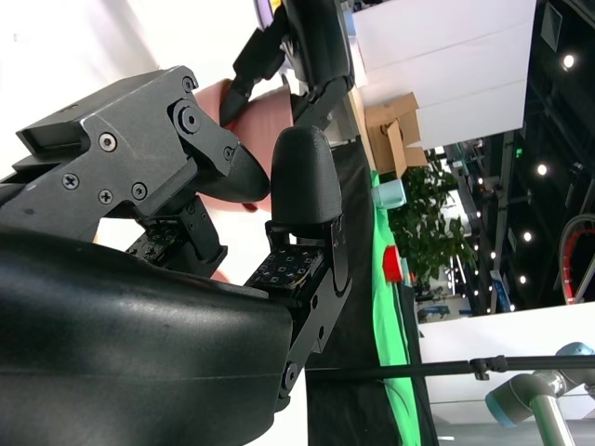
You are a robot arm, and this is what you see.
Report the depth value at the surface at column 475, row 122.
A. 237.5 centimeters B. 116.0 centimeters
A. 237.5 centimeters
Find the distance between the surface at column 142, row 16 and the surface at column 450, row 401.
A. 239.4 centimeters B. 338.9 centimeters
A. 239.4 centimeters
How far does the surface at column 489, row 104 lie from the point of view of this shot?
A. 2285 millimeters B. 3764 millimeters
A. 2285 millimeters
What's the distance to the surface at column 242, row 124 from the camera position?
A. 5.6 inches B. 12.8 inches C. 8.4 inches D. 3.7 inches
B. 12.8 inches
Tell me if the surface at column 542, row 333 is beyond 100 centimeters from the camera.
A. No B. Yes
B. Yes
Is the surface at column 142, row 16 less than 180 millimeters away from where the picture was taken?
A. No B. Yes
A. No
